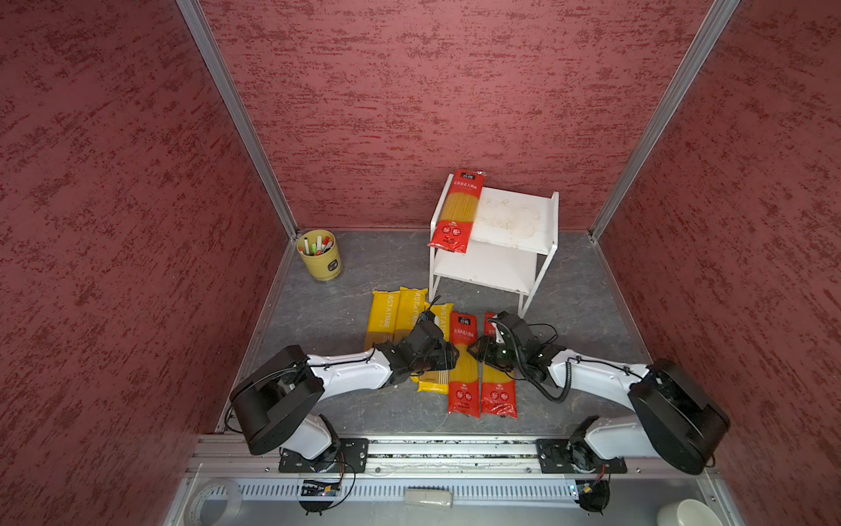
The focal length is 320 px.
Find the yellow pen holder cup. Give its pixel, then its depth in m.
(318, 248), 1.030 m
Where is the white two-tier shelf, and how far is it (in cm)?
(514, 241), 75.8 cm
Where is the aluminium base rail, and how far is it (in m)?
(369, 456), 0.763 m
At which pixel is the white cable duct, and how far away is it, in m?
(390, 492), 0.716 m
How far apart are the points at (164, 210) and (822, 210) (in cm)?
123.7
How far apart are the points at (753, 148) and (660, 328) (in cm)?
50.6
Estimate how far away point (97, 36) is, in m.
0.532
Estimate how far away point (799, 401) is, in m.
0.580
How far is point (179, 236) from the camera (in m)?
0.707
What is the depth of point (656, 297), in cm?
94.1
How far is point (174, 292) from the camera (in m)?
0.693
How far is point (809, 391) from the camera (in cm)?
56.5
